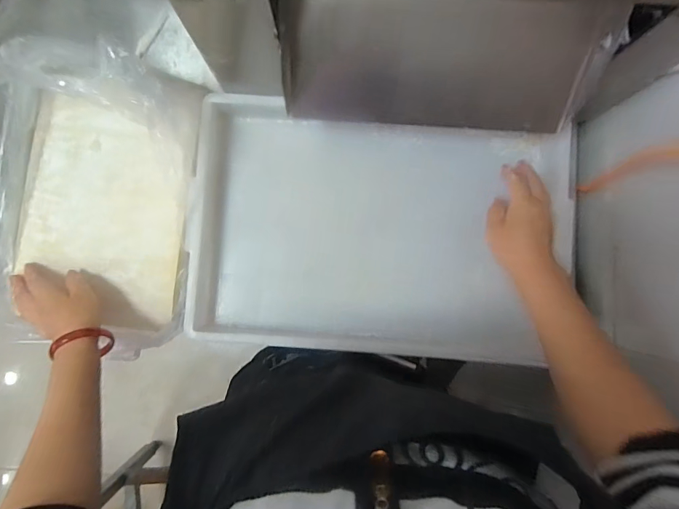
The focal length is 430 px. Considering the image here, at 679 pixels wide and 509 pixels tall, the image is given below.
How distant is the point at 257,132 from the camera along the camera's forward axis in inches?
20.84

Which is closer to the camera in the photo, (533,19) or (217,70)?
(533,19)

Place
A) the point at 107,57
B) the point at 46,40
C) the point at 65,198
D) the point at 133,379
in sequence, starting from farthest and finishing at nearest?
the point at 133,379 > the point at 65,198 > the point at 46,40 > the point at 107,57

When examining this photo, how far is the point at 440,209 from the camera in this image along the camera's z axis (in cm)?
53.2

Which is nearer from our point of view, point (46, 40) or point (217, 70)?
point (46, 40)

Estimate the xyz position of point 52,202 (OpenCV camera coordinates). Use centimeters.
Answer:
(-35.4, -6.4, 50.6)

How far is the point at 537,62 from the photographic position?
42.6 cm

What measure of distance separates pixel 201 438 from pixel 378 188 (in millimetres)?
367

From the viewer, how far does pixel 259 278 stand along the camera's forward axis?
53.8cm

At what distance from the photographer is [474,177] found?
1.728ft

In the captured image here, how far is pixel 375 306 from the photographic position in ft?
1.743

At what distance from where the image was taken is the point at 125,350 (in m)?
0.500

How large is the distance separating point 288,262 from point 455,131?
0.264 meters

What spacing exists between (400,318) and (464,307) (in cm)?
7.6

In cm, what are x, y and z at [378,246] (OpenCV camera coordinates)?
(4.9, -1.0, 53.9)

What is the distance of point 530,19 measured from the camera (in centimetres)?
40.1

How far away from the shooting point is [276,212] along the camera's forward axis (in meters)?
0.540

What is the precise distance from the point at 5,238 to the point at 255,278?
0.306 meters

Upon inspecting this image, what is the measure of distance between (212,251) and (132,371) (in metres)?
0.906

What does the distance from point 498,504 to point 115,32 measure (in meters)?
0.742

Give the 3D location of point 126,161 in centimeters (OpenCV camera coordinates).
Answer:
(-25.7, -11.3, 50.0)

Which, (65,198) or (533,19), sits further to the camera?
(65,198)

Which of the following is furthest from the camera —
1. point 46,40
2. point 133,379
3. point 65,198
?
point 133,379
